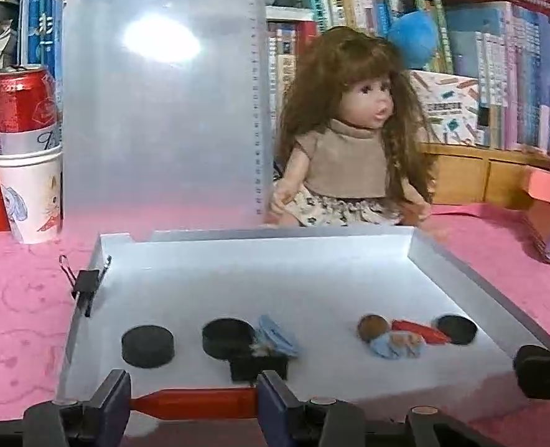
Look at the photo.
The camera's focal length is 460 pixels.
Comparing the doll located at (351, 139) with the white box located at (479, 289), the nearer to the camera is the white box.
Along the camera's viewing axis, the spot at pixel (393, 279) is 40.4 cm out.
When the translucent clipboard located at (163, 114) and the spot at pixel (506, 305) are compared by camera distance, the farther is the translucent clipboard located at (163, 114).
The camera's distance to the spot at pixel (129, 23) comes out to 45.7 cm.
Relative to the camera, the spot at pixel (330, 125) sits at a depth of 49.6 cm.
